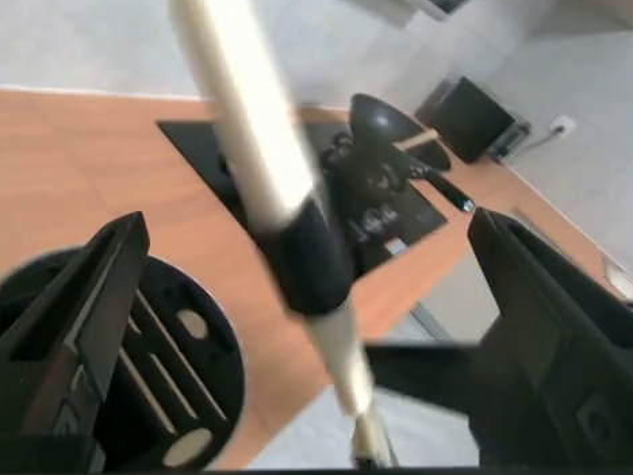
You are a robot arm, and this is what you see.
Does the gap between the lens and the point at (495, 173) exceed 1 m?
Yes.
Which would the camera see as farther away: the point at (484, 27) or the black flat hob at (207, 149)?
The point at (484, 27).
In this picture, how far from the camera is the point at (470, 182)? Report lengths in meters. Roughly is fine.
1.57 m.
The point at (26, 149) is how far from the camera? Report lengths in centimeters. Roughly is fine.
51 cm.
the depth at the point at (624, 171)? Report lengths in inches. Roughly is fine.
75 in.
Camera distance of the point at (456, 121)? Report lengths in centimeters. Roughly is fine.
171 cm.
